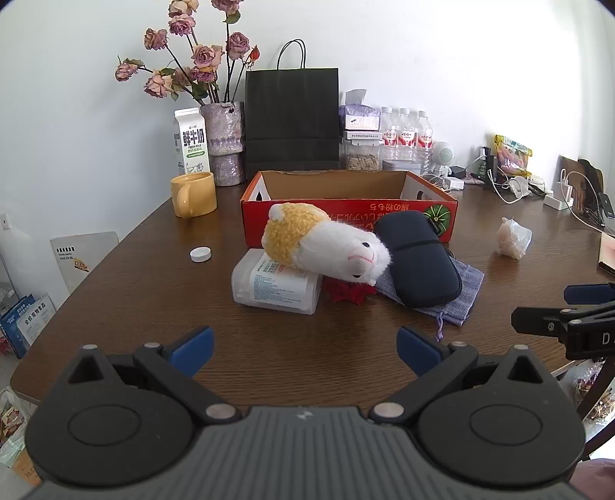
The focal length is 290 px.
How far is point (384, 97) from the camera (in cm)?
77.3
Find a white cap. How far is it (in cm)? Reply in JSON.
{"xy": [201, 254], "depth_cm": 38.7}
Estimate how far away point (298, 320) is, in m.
0.277
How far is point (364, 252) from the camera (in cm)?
23.0
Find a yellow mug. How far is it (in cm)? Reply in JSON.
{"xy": [193, 191], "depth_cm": 52.6}
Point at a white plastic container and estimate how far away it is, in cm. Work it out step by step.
Pixel: (261, 282)
Edge pixels: (232, 273), (320, 287)
Apparent size = √((320 − 232)² + (287 − 273)²) = 89 px
True size ≈ 8.7 cm
Distance = focal length × true size ÷ apparent size = 290 × 8.7 ÷ 89 = 28.3 cm
